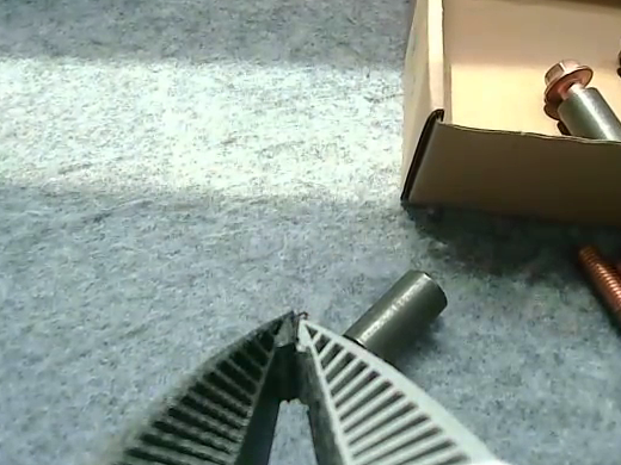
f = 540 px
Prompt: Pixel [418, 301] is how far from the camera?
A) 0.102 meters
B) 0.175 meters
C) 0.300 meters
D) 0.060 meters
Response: B)

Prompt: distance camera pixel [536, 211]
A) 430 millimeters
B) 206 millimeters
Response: B)

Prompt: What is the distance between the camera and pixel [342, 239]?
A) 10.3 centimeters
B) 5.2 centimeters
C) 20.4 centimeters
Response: C)

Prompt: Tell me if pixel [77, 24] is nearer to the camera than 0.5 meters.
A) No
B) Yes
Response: B)

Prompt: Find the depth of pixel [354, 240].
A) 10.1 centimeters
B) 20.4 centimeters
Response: B)

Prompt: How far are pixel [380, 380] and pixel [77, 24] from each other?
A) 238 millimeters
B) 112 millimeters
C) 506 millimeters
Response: A)

